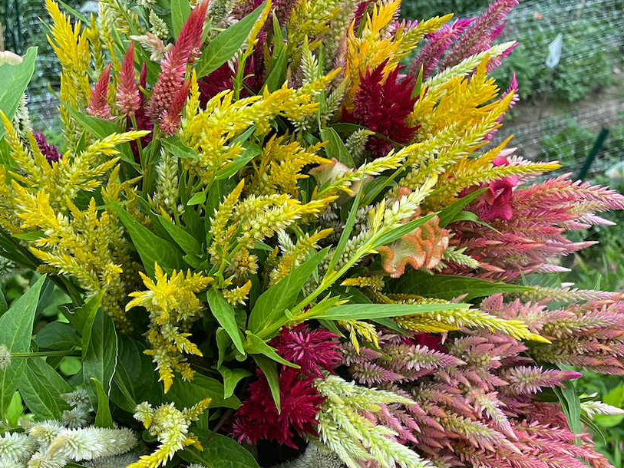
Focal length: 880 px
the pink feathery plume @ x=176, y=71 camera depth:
16.4 inches.
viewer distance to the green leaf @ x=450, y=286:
19.7 inches.
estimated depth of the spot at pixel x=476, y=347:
19.6 inches.
